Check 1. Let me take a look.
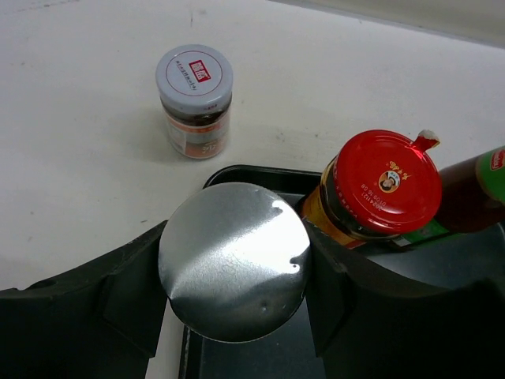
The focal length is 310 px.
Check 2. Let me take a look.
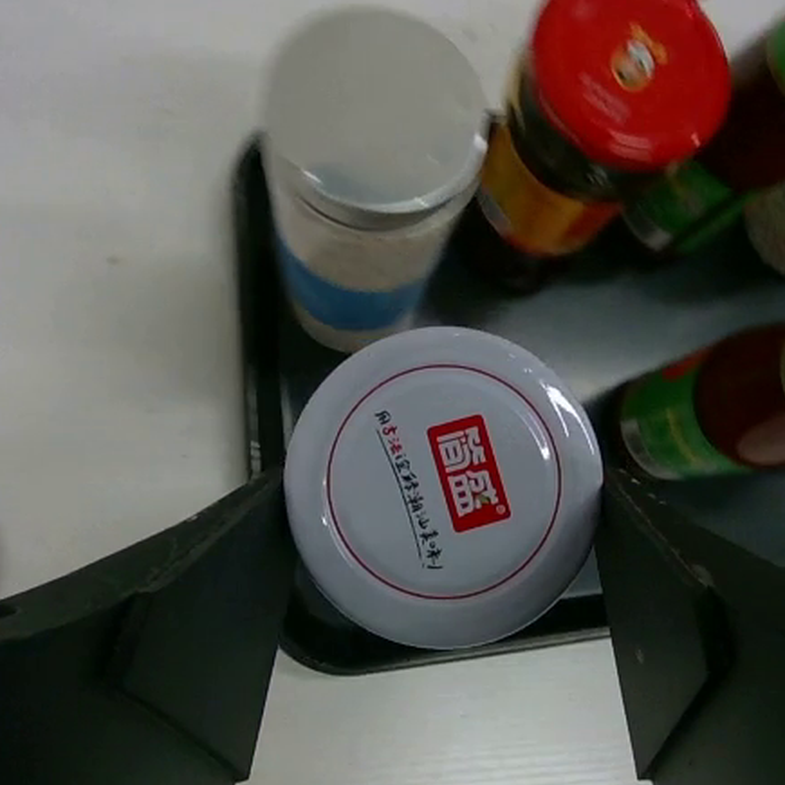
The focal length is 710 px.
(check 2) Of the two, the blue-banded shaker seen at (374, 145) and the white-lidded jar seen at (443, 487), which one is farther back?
The blue-banded shaker.

